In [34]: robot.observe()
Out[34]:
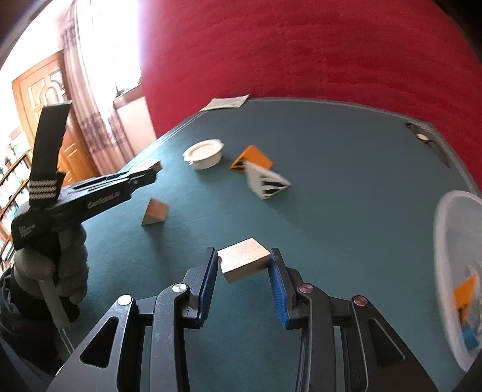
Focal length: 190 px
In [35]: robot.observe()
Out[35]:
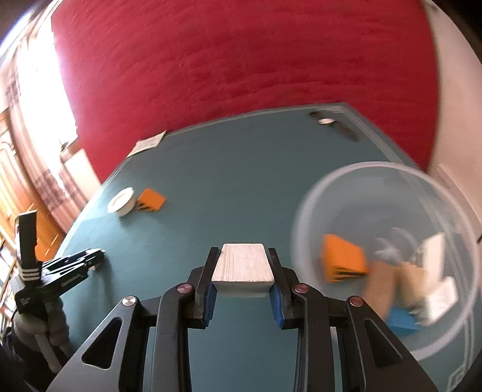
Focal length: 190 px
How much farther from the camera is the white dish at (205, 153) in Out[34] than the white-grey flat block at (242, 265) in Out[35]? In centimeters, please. 17.9 cm
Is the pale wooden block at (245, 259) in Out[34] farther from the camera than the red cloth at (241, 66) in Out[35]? Nope
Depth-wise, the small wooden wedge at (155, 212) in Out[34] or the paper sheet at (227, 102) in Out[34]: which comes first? The small wooden wedge
